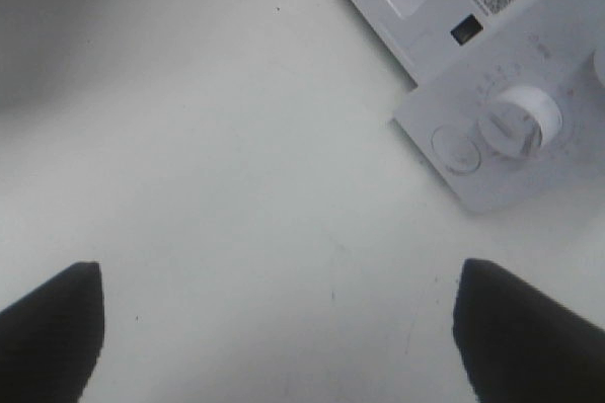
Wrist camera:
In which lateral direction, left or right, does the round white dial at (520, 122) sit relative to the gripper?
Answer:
right
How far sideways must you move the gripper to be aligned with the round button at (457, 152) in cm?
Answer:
right by 11.9
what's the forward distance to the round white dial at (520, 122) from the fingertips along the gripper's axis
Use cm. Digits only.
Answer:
14.6
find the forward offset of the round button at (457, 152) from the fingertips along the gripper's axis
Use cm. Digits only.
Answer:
20.8
